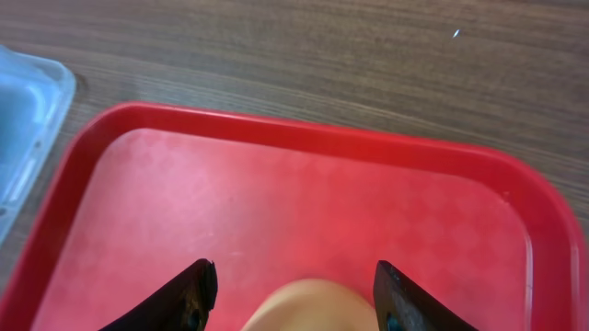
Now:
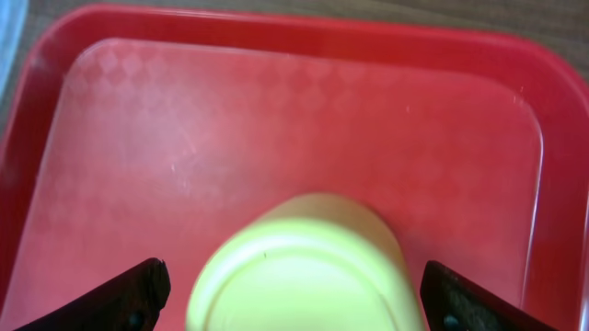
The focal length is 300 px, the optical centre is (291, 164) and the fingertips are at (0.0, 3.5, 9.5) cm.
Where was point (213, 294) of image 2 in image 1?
out of view
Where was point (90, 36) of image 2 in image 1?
[126, 125]
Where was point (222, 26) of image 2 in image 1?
[240, 125]
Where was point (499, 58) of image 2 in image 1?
[483, 166]
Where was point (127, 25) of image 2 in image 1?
[158, 119]
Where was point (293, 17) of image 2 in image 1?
[303, 122]
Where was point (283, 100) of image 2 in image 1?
[294, 190]
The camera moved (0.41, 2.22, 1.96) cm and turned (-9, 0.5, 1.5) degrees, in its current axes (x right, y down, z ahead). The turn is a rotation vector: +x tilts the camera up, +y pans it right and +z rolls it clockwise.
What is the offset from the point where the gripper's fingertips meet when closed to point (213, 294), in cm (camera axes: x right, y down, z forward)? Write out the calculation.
Match in image 1: out of view, so can't triangulate
Depth by eye ≈ 7.9 cm
Right of the camera = (x - centre x) × depth / focal length = (213 - 291) × 7.9 / 300 = -2.1 cm
Down from the camera = (y - centre y) × depth / focal length = (294 - 164) × 7.9 / 300 = 3.4 cm
Offset = (right, down, depth) - fingertips = (-2.1, 3.4, 7.9) - (0.0, 3.5, 9.5) = (-2.1, -0.1, -1.6) cm
Is that point where the fingertips would close? maybe
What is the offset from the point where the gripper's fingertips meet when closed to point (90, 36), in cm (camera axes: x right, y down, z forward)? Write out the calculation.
Match in image 1: (126, 125)
Lens distortion: small
Corrected for the turn = (126, 125) rotated by (9, -0.5, -1.5) degrees = (115, 80)
Parallax in y = 80 - 36 = 44 px
Pixels from centre = 80 - 164 = -84 px
Depth = (focal length × move down - pixels from centre × move ahead) / parallax = (300 × 2.22 - (-84) × 1.96) / 44 = (666 - (-164.64)) / 44 = 830.64 / 44 = 18.9 cm
Right of the camera ≈ -12.9 cm
Down from the camera ≈ -8.2 cm
Offset = (right, down, depth) - fingertips = (-12.9, -8.2, 18.9) - (0.0, 3.5, 9.5) = (-12.9, -11.7, 9.4) cm
Is that point where the fingertips would close? no
